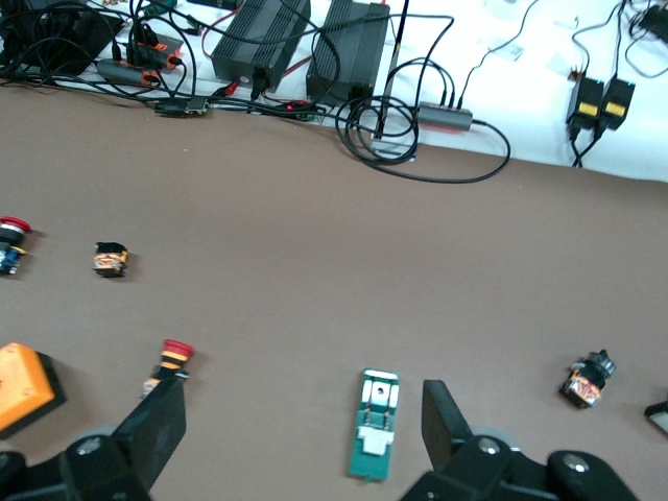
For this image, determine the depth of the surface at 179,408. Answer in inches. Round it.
6 in.
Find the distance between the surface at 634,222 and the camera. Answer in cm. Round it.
64 cm.
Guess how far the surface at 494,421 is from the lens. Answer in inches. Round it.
20 in.
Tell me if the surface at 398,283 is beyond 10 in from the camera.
Yep.
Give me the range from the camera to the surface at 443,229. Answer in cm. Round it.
62 cm.
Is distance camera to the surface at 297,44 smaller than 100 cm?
Yep.
